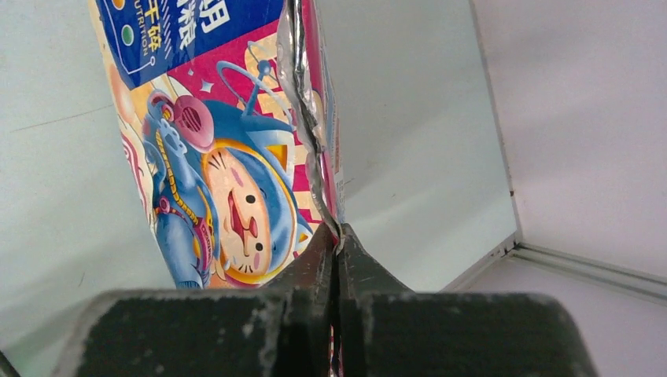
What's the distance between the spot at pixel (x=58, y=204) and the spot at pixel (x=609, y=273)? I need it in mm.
As the crow flies, the spot at pixel (x=58, y=204) to the spot at pixel (x=609, y=273) is 766 mm.

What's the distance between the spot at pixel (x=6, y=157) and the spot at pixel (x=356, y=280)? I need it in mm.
As the crow flies, the spot at pixel (x=6, y=157) to the spot at pixel (x=356, y=280) is 367 mm.

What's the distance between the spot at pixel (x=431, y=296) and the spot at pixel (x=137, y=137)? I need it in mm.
As the crow flies, the spot at pixel (x=431, y=296) to the spot at pixel (x=137, y=137) is 258 mm.

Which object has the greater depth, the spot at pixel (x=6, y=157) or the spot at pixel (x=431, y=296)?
Of the spot at pixel (x=6, y=157) and the spot at pixel (x=431, y=296), the one farther from the camera is the spot at pixel (x=6, y=157).

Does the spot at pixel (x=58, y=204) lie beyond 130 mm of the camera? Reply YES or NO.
YES

